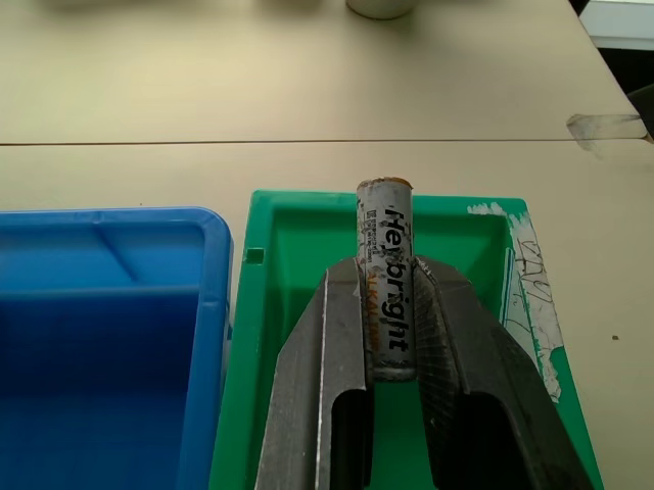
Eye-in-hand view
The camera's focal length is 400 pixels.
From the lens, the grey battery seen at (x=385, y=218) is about 96 millimeters away.
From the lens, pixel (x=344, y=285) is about 80 millimeters away.
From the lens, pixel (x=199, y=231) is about 176 millimeters away.
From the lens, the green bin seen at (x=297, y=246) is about 184 millimeters away.
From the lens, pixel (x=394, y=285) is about 87 millimeters away.
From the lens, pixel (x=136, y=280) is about 209 millimeters away.
